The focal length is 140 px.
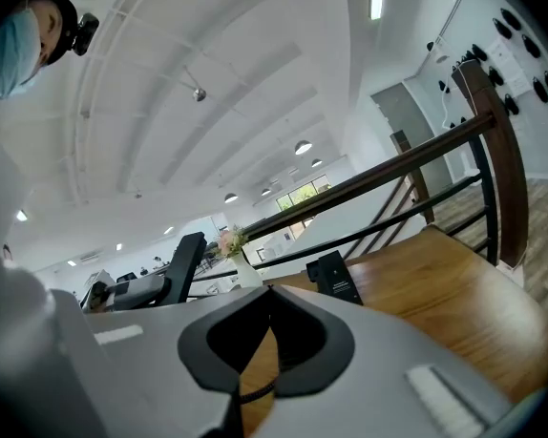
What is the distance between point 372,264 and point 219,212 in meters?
6.349

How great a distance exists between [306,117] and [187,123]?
3.800 meters

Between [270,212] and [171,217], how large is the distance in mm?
4268

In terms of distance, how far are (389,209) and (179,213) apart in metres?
6.437

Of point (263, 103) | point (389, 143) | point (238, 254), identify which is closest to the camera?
point (238, 254)

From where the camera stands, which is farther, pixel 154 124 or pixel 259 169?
pixel 259 169

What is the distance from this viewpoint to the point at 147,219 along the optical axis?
434.1cm

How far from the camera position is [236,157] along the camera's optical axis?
17.545ft

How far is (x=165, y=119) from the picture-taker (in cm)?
265.4

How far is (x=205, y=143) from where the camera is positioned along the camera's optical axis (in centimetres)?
416.2

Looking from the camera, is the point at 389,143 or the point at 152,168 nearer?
the point at 389,143

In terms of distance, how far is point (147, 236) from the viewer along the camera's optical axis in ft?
14.266

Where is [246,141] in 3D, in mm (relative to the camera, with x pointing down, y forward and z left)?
(-2792, 4791, 977)

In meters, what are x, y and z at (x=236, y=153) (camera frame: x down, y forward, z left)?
(-2.532, 5.161, 1.444)

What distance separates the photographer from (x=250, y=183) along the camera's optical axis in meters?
6.714

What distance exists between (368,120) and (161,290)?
13.671 ft

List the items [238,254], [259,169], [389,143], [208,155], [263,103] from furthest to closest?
[259,169] → [208,155] → [263,103] → [389,143] → [238,254]

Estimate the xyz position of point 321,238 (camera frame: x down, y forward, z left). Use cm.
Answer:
(28.9, 211.3, -71.3)

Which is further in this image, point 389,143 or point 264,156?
point 264,156

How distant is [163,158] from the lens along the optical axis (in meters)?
3.802

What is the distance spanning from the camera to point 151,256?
443.5 cm

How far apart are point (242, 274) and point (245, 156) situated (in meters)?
5.494

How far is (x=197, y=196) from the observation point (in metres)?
5.729
